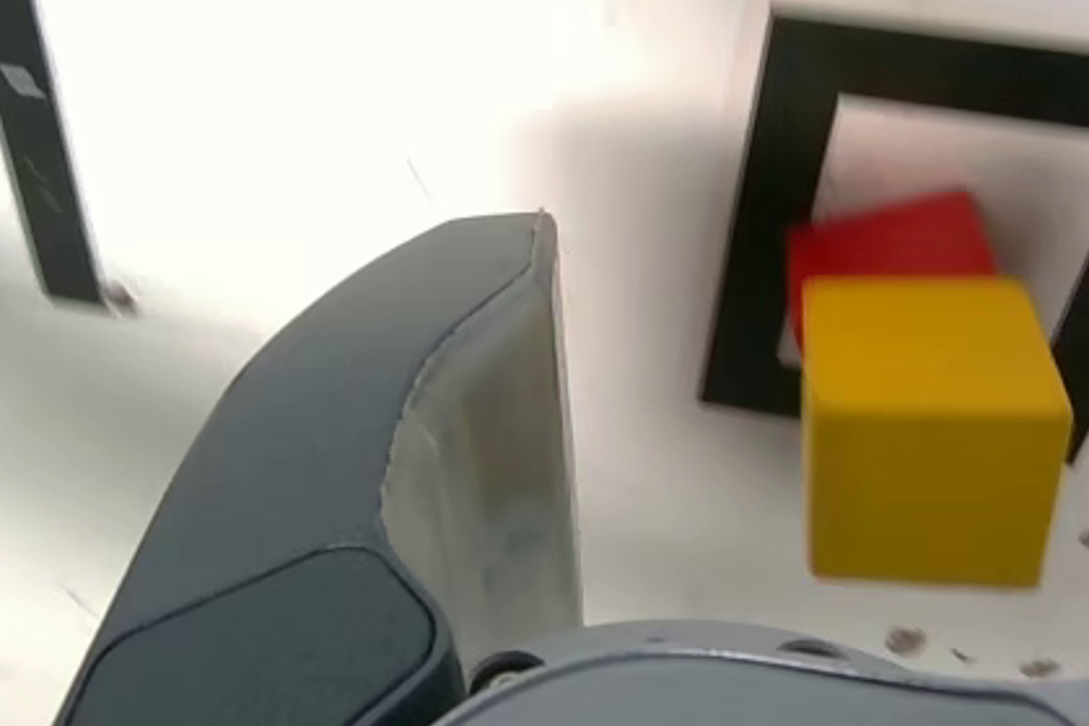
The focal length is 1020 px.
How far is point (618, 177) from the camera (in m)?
0.237
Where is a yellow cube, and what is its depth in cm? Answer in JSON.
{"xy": [934, 405], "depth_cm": 16.3}
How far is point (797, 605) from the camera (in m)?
0.304
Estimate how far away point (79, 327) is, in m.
0.296
